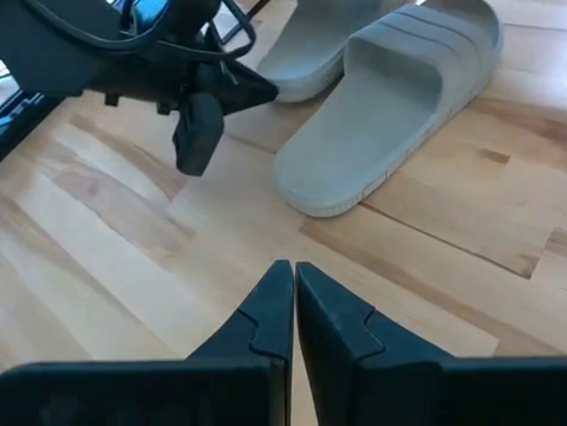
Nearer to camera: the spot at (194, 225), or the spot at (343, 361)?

spot at (343, 361)

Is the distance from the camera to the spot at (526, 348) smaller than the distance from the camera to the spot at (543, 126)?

yes

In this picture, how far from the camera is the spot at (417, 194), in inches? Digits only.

11.9

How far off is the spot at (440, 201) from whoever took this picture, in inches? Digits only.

11.6

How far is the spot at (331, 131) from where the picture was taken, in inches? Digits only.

13.0

